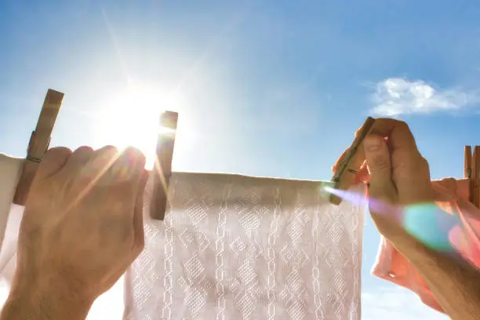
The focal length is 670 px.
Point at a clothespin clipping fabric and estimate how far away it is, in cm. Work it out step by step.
Pixel: (163, 165)
Edge pixels: (156, 219), (169, 111)
Apparent size = √((169 - 156)² + (219 - 111)²) = 109 px
Real size ≈ 7.1 cm
Depth = focal length × real size / apparent size = 670 × 7.1 / 109 = 43.6 cm
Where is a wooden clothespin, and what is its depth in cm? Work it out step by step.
Pixel: (38, 143)
Edge pixels: (17, 204), (56, 91)
Apparent size = √((56 - 17)² + (204 - 91)²) = 120 px
Real size ≈ 7.5 cm
Depth = focal length × real size / apparent size = 670 × 7.5 / 120 = 41.9 cm
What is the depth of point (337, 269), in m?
0.499
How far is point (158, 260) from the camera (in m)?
0.470
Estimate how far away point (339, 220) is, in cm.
50.8
